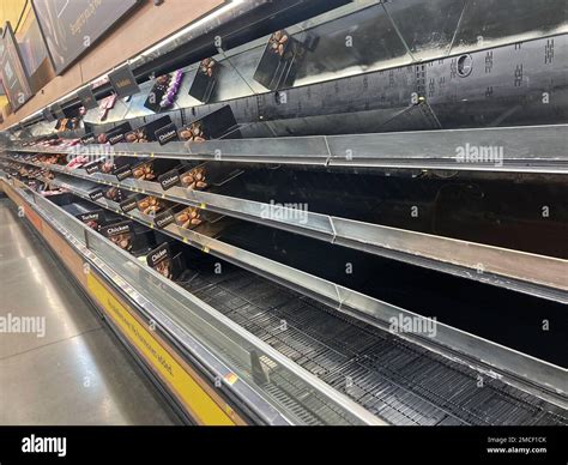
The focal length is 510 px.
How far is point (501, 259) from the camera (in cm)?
170.4
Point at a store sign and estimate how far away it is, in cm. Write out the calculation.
Location: (124, 82)
Endpoints: (118, 68), (130, 95)
Apparent size = √((130 - 118)² + (95 - 68)²) = 30 px
Actual size ≈ 18.0 cm
Distance from the camera = focal length × actual size / apparent size = 510 × 18.0 / 30 = 306.0 cm
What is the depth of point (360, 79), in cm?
293.1
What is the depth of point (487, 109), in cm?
244.1
